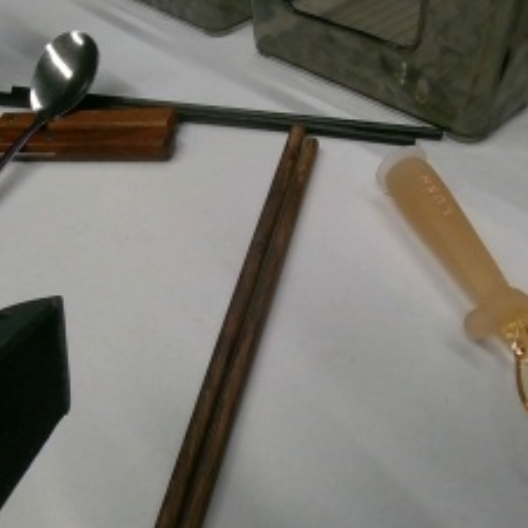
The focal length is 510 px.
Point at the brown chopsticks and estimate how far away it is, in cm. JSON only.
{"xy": [249, 313], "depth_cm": 16.9}
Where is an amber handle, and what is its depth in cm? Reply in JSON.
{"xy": [449, 235], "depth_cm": 17.1}
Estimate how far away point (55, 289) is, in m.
0.191
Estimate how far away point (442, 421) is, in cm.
14.0
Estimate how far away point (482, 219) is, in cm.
18.9
